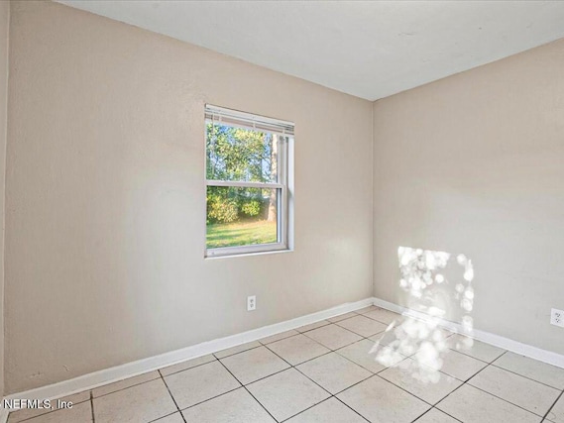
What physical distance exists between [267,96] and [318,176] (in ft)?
3.04

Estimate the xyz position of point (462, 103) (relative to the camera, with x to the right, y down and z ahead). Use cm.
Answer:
(164, -98, 275)

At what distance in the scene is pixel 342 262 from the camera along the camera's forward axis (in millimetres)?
3287

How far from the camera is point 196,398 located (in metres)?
1.84

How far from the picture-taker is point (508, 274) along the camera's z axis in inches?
97.5

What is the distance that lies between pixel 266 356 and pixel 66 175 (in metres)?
1.88

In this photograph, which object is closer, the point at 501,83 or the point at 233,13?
the point at 233,13

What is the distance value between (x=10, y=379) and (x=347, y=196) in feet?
9.83

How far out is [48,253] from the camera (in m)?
1.80

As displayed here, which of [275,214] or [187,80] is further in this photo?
[275,214]

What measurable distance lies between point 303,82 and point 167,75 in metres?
1.31

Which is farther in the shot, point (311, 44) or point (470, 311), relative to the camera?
point (470, 311)

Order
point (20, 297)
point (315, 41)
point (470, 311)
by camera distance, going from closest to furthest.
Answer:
point (20, 297) < point (315, 41) < point (470, 311)

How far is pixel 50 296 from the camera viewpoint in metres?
1.81

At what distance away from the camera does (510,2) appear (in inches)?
71.0

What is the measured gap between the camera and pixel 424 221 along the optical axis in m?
3.06

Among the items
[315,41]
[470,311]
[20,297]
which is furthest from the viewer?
[470,311]

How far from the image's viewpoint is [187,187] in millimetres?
2291

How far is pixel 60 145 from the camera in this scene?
1.83 metres

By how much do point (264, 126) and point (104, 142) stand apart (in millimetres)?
1263

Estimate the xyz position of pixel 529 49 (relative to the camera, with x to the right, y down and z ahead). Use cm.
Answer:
(191, -125, 233)

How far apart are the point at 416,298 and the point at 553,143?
1760 mm

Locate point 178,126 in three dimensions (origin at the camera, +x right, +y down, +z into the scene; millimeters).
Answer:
(-769, -636, 2244)
